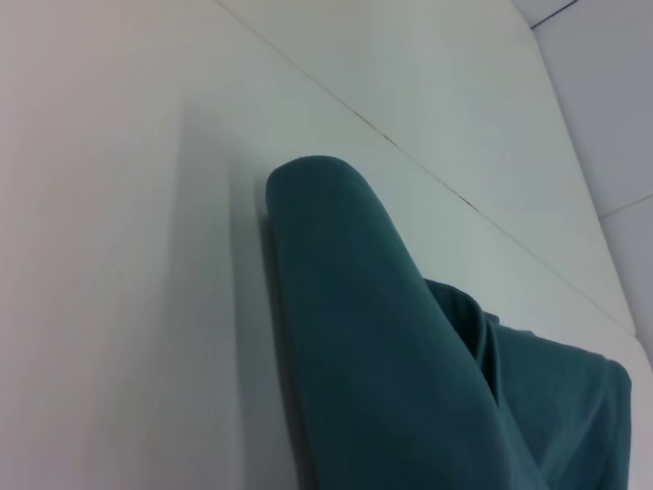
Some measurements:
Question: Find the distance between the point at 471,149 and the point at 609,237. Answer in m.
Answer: 0.448

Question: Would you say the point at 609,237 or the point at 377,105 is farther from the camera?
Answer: point at 609,237

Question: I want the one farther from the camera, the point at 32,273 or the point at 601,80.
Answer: point at 601,80

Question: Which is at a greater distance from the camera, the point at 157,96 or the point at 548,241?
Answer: point at 548,241

